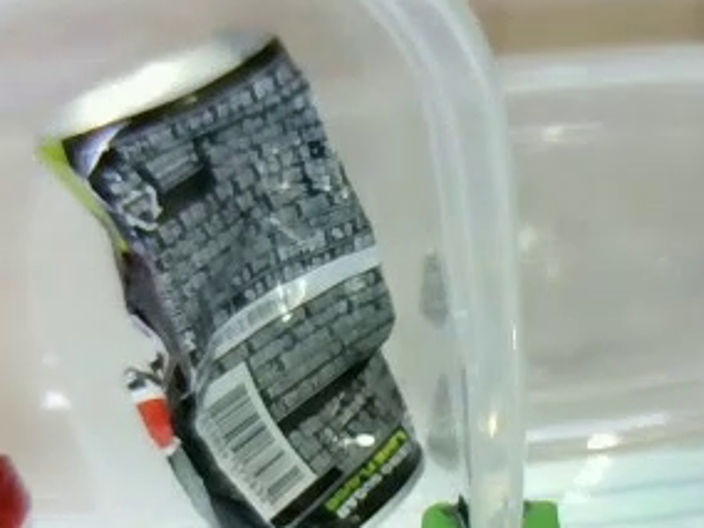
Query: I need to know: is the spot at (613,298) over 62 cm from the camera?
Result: No
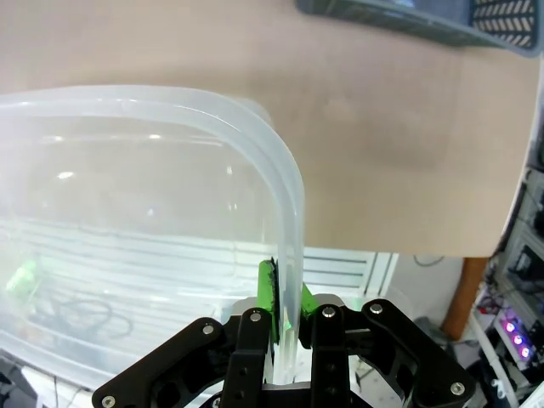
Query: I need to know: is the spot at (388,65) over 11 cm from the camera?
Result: Yes
